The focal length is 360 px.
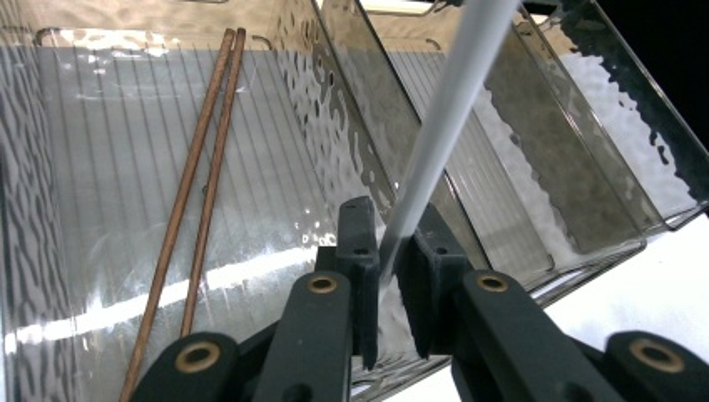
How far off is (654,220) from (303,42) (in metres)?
0.297

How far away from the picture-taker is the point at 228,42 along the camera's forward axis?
264 mm

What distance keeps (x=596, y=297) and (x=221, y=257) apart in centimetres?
32.3

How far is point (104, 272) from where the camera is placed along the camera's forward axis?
0.184 metres

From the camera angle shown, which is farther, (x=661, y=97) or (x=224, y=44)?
(x=661, y=97)

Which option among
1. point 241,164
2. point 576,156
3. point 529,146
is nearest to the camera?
point 241,164

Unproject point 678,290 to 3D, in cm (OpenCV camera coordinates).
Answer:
(34.2, 9.4, 38.0)

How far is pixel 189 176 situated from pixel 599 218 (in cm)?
29.4

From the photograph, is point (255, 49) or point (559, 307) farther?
point (559, 307)

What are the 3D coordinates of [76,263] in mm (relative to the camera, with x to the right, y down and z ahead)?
(-139, 31, 180)

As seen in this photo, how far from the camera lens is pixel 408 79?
1.115ft

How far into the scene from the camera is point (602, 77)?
42.2 centimetres

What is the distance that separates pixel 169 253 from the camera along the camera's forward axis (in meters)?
0.194

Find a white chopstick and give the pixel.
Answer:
[452, 109]

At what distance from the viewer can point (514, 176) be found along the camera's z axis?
335mm

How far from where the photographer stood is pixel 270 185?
0.240 meters

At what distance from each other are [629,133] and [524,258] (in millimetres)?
235

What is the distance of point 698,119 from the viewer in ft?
2.177
